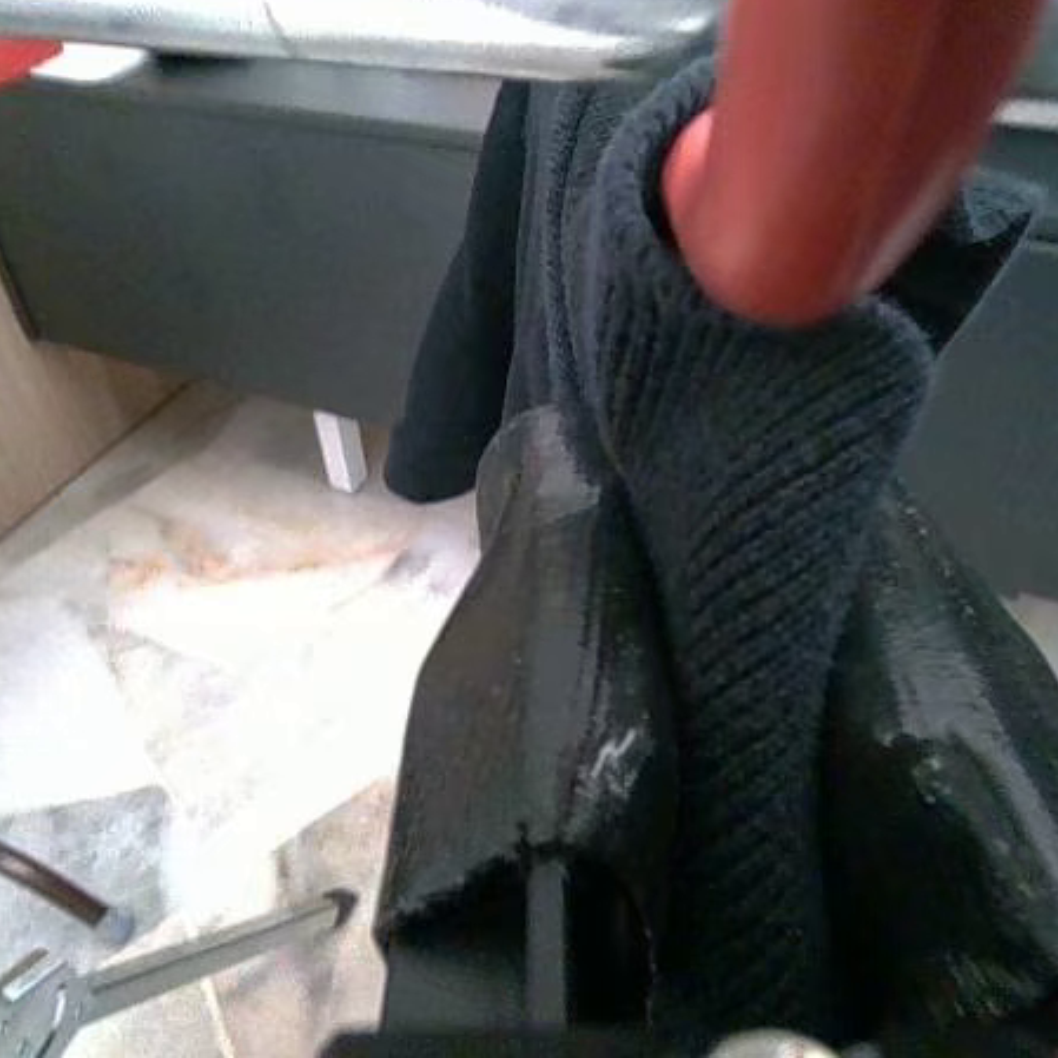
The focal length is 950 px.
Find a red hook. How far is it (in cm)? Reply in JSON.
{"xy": [847, 118], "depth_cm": 6.5}
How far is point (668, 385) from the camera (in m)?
0.063
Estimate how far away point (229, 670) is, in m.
1.031
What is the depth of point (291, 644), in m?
1.058
